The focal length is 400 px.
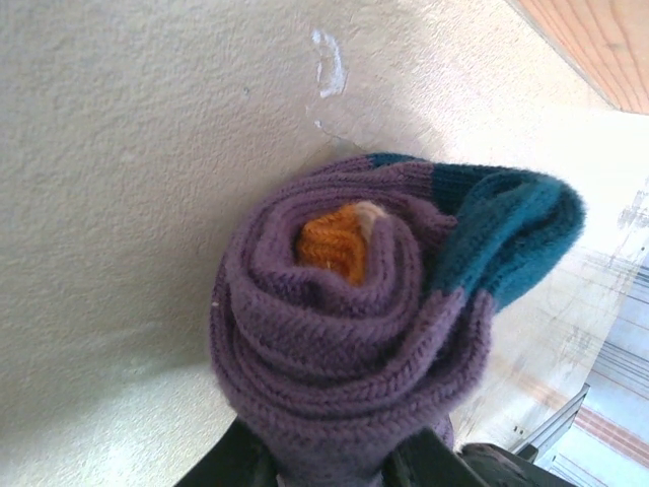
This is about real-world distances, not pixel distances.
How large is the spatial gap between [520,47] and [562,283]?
204mm

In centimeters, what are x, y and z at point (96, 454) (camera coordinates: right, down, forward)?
(-5.0, 4.8, 8.8)

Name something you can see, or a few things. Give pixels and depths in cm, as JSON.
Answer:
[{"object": "rolled purple sock", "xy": [350, 335], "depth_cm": 6.0}]

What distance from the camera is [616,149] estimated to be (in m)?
0.253

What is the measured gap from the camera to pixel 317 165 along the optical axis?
0.099m

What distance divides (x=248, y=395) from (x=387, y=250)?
0.034 m

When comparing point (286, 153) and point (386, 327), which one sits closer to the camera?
point (386, 327)

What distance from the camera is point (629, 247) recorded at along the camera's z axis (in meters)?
0.396

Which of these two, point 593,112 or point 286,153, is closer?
point 286,153

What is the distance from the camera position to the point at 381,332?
0.203 ft

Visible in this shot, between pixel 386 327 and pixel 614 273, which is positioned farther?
pixel 614 273

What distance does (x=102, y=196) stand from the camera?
70 mm

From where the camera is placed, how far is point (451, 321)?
64 mm

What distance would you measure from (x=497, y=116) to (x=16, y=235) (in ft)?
0.487

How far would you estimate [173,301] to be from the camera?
3.43 inches

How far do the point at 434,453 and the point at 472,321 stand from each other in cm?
2.1

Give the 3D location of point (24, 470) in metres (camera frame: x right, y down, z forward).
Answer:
(-0.059, 0.046, 0.079)

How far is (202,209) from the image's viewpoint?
8.4 cm
